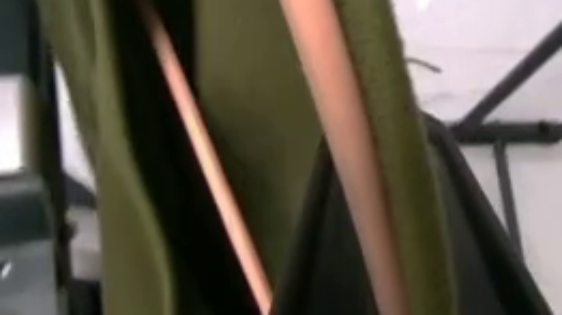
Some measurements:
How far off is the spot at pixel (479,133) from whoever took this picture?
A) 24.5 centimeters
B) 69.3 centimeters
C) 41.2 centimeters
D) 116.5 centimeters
D
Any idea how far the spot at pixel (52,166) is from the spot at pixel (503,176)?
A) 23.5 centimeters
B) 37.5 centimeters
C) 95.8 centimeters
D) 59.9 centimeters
C
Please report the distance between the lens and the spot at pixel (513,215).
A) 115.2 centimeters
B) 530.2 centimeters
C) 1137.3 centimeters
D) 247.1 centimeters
A
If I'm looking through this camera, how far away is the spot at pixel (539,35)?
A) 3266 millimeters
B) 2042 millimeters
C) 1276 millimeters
C
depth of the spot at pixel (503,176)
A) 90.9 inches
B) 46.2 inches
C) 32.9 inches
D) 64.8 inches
B
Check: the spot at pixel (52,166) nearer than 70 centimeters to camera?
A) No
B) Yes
B
